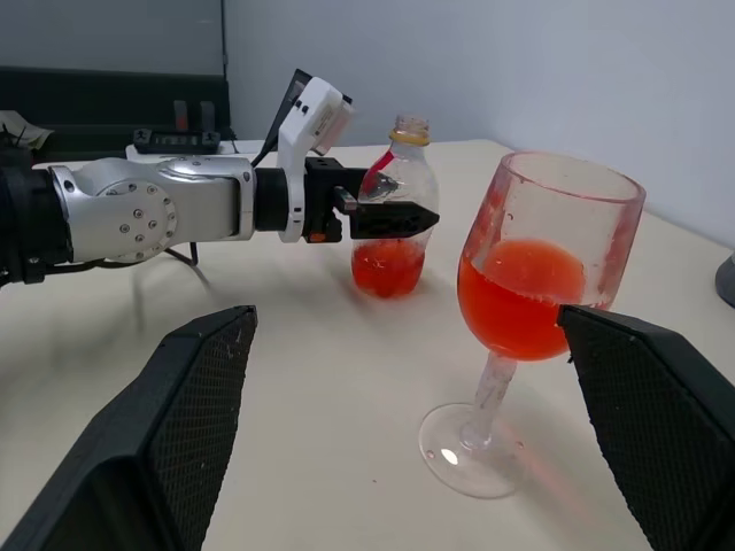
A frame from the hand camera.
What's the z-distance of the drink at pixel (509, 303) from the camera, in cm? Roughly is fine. Approx. 19 centimeters
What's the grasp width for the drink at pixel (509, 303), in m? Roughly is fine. Approx. 0.05 meters
